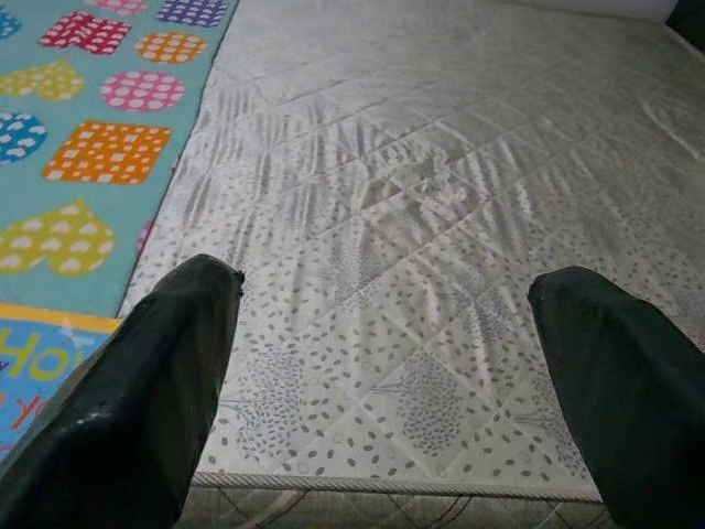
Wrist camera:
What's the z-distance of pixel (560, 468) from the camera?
40.4 centimeters
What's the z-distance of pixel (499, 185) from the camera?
67.8 centimeters
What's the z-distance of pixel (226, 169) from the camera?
61.2 centimeters
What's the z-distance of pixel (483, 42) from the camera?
104.7 centimeters
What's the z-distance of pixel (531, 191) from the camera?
68.3 centimeters
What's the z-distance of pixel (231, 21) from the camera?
92.4 centimeters
